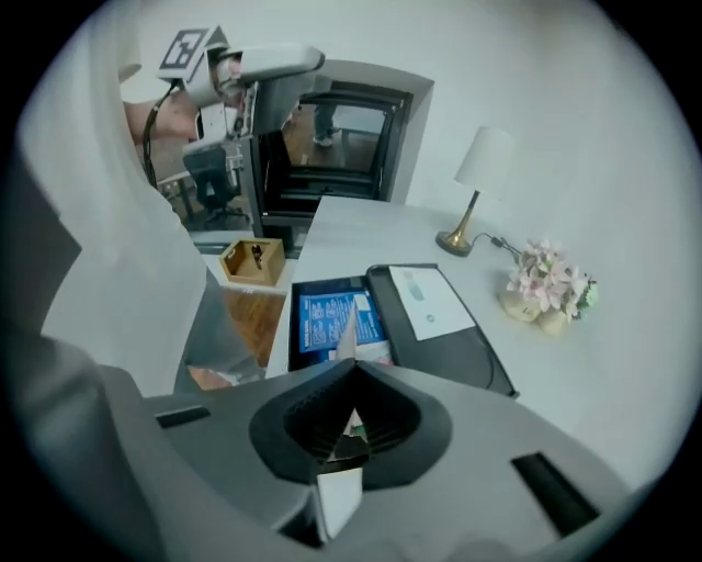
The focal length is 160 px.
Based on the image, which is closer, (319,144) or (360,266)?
(360,266)

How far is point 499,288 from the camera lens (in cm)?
39.1

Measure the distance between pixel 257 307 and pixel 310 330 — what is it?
109.7 cm

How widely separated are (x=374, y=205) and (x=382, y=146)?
2.208ft

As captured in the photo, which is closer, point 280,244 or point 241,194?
point 280,244

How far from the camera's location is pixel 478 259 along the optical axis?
0.49 m

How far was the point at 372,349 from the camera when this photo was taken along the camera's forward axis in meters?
0.21

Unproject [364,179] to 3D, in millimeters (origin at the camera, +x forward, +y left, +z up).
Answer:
(1514, -114, 991)

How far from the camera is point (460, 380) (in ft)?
0.49

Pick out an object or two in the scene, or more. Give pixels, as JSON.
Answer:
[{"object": "thin white packet", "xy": [344, 326]}]

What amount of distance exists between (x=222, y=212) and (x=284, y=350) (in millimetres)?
2634

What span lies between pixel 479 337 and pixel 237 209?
2.77 metres

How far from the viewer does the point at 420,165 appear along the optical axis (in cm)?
65.8

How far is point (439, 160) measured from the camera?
2.092 feet

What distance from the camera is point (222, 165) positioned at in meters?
1.31

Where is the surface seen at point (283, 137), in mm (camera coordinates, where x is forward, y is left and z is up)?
(1060, 576, 1159)

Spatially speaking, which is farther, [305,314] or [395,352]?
[305,314]

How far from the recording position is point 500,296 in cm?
34.4
